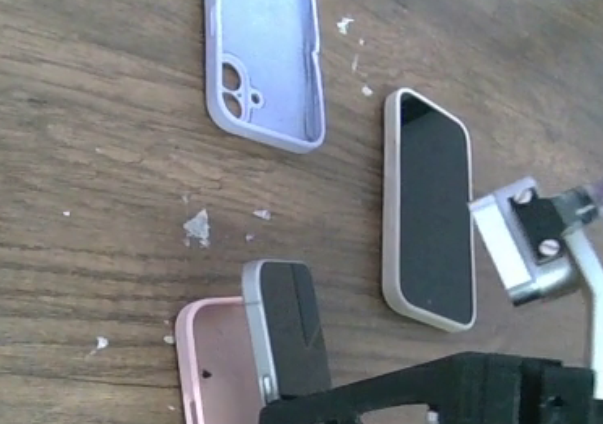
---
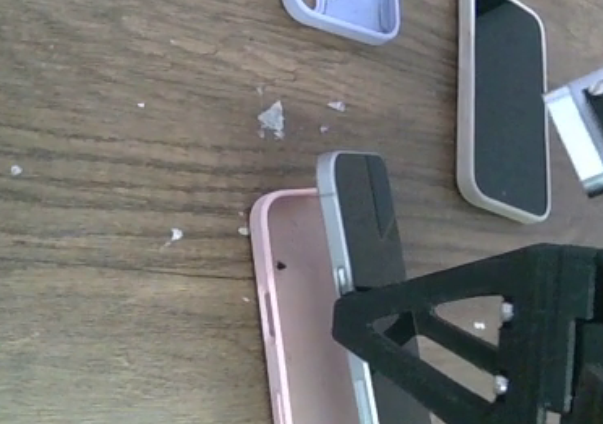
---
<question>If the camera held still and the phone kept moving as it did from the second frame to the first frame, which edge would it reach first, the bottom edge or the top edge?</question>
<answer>The bottom edge</answer>
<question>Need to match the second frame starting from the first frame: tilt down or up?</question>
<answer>Down</answer>
